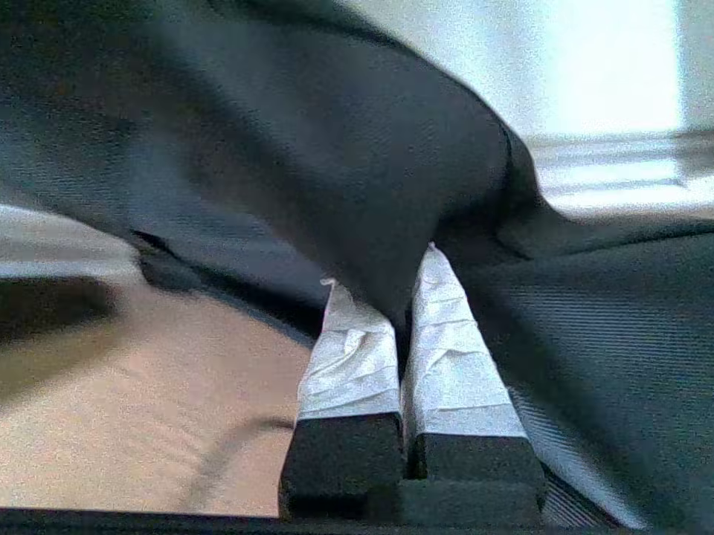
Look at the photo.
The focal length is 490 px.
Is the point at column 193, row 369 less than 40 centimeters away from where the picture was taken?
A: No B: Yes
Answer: A
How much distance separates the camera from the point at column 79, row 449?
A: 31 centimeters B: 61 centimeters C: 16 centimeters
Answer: B
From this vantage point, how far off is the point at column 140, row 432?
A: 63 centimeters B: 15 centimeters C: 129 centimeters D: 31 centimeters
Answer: A
